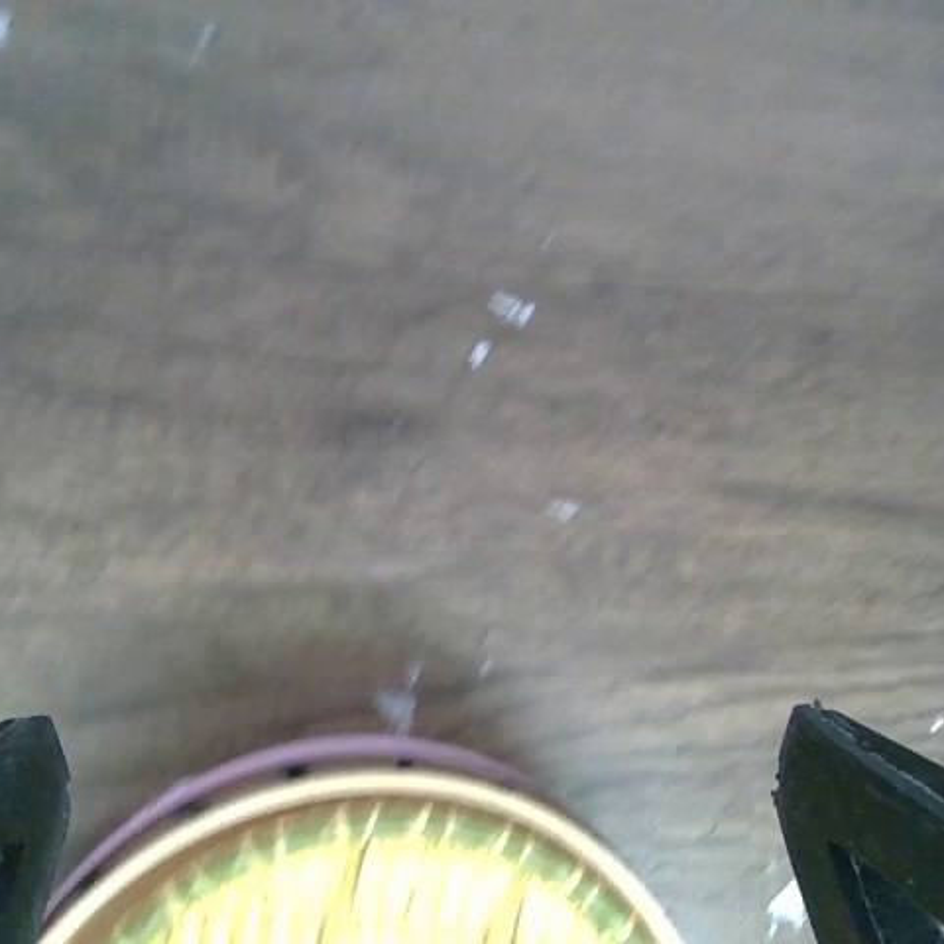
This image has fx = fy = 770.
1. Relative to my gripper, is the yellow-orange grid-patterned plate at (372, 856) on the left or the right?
left
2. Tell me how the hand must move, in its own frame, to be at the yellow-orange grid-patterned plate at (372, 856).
0.5 in left / 3.9 in down / 2.6 in forward
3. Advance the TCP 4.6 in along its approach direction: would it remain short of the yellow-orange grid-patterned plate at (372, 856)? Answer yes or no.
no
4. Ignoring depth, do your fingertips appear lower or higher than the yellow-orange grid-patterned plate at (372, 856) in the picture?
higher
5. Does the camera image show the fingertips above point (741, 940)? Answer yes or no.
yes
